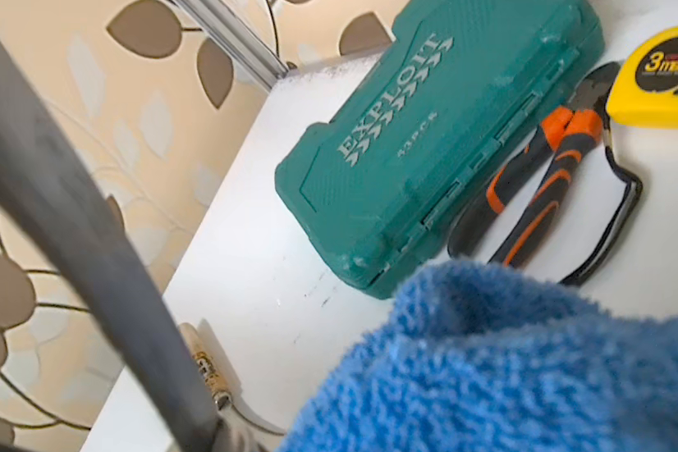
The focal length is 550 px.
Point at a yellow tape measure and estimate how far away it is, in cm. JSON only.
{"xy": [677, 76], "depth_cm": 30.9}
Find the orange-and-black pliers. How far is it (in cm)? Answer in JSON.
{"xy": [568, 134], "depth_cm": 35.3}
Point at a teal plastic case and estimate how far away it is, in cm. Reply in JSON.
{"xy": [497, 45], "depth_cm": 38.0}
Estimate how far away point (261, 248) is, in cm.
59.3
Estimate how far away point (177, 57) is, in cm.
76.7
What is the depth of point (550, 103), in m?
0.38
